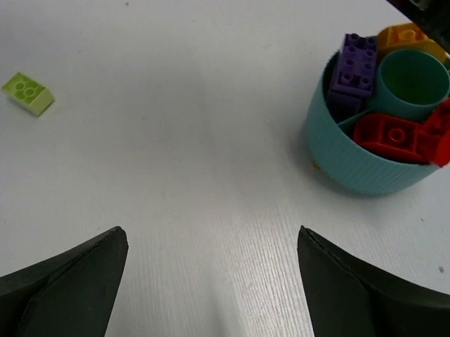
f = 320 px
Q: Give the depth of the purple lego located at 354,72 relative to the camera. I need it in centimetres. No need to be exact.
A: 28 centimetres.
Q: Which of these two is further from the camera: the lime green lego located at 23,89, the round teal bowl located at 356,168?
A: The lime green lego.
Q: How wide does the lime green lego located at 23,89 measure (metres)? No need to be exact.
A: 0.04 metres.
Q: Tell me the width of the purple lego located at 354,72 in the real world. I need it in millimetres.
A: 33 millimetres.
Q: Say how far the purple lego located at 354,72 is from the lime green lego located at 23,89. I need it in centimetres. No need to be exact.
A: 37 centimetres.
